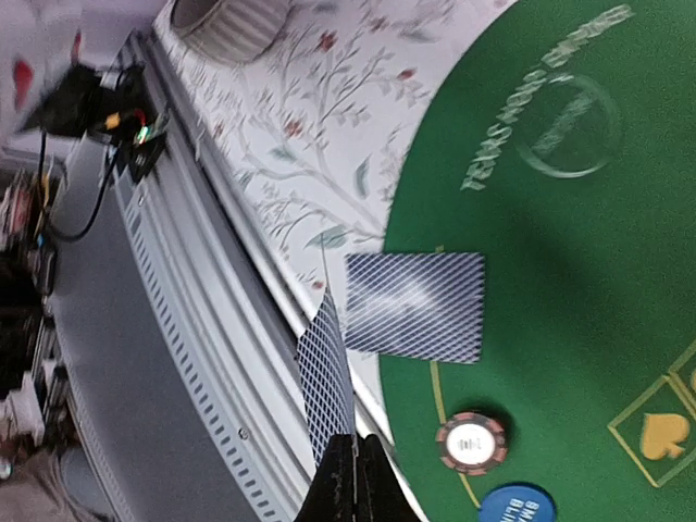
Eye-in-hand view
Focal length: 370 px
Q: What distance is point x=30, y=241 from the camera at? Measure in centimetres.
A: 56.1
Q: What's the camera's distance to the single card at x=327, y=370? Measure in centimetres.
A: 11.6
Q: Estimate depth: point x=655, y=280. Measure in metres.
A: 0.146
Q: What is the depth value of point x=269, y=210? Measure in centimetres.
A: 27.8
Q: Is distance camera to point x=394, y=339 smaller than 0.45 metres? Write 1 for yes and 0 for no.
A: 1
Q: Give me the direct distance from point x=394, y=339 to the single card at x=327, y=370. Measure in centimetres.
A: 10.6
